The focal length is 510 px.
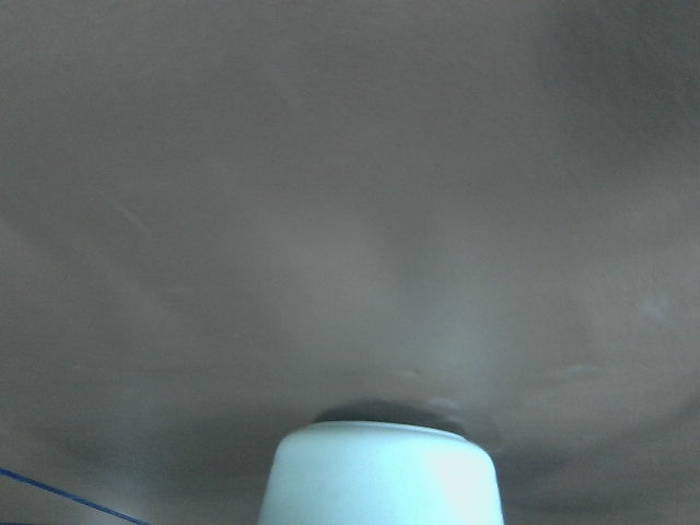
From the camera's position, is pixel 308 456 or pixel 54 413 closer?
pixel 308 456

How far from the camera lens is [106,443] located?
7.03 inches

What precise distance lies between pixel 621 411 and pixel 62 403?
0.495ft

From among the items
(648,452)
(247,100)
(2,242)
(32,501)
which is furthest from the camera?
(32,501)

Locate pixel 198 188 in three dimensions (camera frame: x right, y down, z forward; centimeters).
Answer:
(-2.1, -1.1, 7.1)

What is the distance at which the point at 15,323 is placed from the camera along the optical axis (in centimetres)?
10.9

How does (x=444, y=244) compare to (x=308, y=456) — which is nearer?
(x=444, y=244)

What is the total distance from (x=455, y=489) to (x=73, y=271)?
92mm

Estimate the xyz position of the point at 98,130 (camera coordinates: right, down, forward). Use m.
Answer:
(-0.032, -0.017, 0.064)

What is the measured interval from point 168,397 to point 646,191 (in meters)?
0.122

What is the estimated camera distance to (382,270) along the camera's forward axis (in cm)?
8.3

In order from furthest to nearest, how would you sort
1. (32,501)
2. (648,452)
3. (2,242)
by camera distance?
1. (32,501)
2. (648,452)
3. (2,242)

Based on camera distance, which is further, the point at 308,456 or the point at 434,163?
the point at 308,456

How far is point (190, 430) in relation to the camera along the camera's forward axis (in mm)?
159

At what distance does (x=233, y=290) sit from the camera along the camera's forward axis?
0.092 metres

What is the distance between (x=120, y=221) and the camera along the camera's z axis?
0.256 feet

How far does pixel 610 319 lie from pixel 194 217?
73 mm

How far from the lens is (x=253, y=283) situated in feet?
0.293

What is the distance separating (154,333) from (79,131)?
0.176 feet

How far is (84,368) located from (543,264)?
0.109 meters

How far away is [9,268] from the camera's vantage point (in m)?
0.091

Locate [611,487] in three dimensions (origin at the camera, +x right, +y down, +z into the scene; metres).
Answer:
(0.090, 0.076, 0.175)

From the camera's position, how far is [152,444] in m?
0.174
